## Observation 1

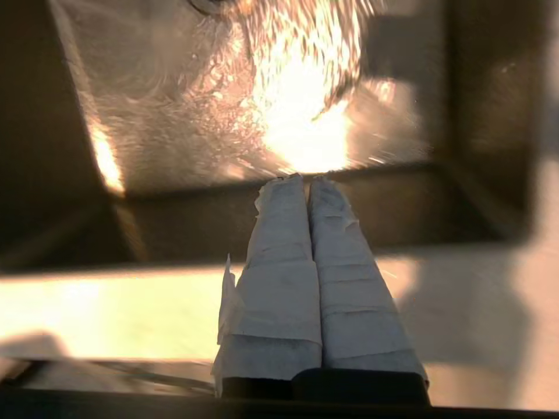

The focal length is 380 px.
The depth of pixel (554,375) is 11.5 inches.
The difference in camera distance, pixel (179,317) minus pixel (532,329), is 2.6 inches.
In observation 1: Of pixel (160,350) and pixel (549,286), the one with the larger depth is pixel (160,350).
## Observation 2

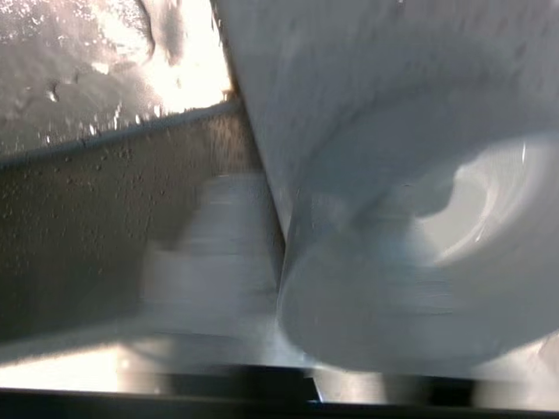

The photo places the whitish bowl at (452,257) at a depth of 6.7 inches.
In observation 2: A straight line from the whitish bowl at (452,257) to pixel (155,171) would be 9.5 inches long.
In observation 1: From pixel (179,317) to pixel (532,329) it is 11.5 inches.
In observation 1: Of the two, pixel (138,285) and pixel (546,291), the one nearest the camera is pixel (546,291).
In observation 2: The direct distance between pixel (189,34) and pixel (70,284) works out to 8.7 inches.
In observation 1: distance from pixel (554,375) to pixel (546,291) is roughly 2.8 inches
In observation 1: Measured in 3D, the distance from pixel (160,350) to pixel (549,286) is 13.3 inches.
